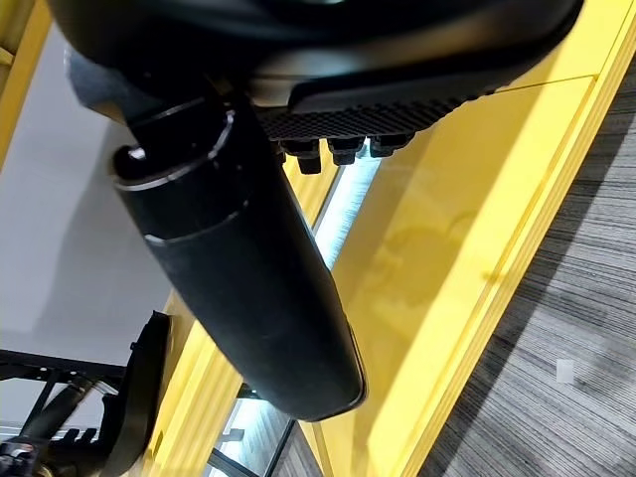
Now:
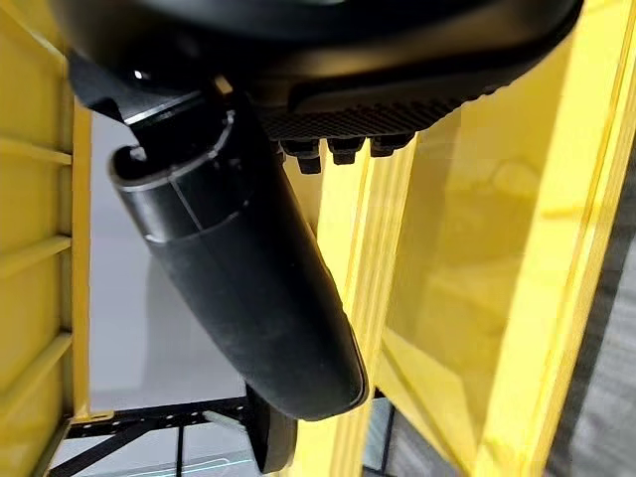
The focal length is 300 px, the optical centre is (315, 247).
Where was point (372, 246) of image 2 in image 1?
hidden
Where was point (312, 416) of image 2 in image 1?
on the gripper
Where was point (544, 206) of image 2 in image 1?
[464, 244]
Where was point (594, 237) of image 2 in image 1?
[495, 281]
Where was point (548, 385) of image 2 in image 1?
[422, 413]
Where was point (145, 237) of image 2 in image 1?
on the gripper
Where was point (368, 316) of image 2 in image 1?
hidden
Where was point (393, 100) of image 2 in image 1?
on the gripper
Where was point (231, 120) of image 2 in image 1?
on the gripper
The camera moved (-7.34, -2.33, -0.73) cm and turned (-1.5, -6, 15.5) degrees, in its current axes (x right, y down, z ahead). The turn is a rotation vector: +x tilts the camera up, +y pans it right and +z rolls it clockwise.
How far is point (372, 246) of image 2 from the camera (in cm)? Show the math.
Match in image 1: hidden, so can't triangulate
Estimated depth ≈ 28.3 cm
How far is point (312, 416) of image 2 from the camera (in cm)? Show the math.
Match in image 1: it moves with the camera, so can't triangulate
Estimated depth ≈ 9.2 cm
